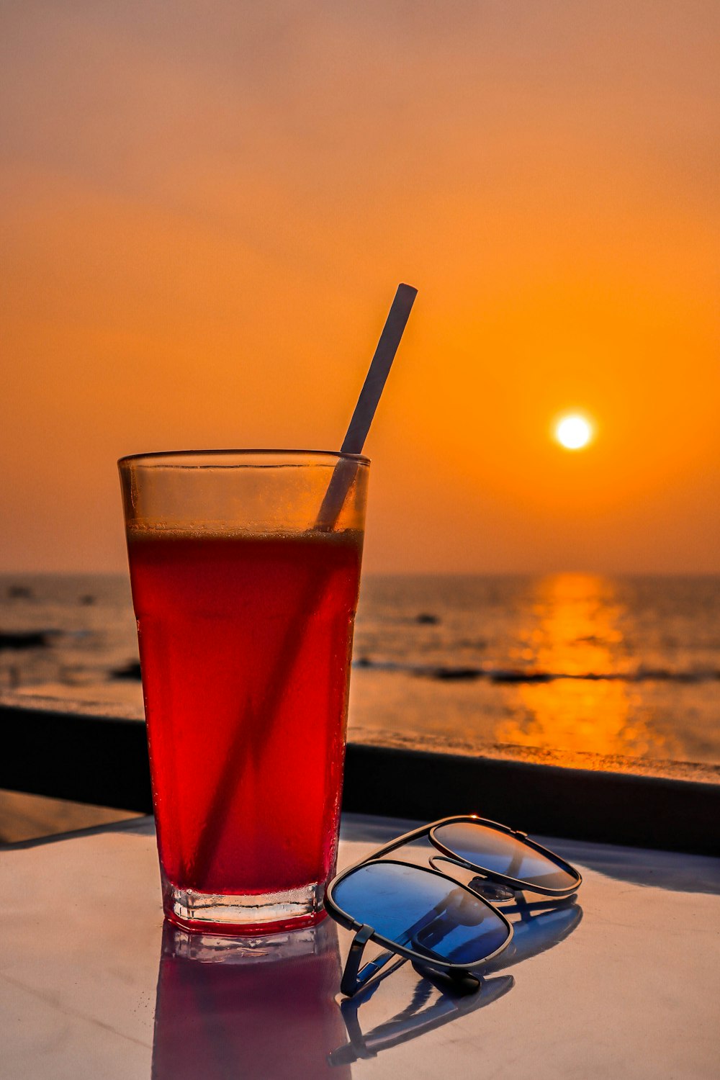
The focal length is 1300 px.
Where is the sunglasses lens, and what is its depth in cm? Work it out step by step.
Pixel: (421, 911)
Endpoints: (341, 881), (503, 942)
Size in pixels = √((503 - 341)² + (942 - 881)²) = 173 px
True size ≈ 5.4 cm
Depth = focal length × true size / size in pixels = 1300 × 5.4 / 173 = 40.6 cm
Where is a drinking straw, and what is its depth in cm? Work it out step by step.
Pixel: (324, 522)
Endpoints: (199, 885), (410, 289)
Size in pixels = √((410 - 199)² + (885 - 289)²) = 632 px
True size ≈ 21.3 cm
Depth = focal length × true size / size in pixels = 1300 × 21.3 / 632 = 43.8 cm
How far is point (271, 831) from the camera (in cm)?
42.2
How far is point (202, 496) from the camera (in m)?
0.427
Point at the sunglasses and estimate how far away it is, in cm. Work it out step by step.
Pixel: (439, 898)
Endpoints: (347, 928), (558, 857)
Size in pixels = √((558 - 347)² + (928 - 857)²) = 223 px
True size ≈ 7.2 cm
Depth = focal length × true size / size in pixels = 1300 × 7.2 / 223 = 42.0 cm
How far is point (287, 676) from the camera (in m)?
0.430
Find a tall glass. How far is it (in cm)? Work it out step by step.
Pixel: (245, 671)
Endpoints: (245, 451), (245, 930)
Size in pixels = 930 - 451 = 479 px
True size ≈ 15.8 cm
Depth = focal length × true size / size in pixels = 1300 × 15.8 / 479 = 42.9 cm
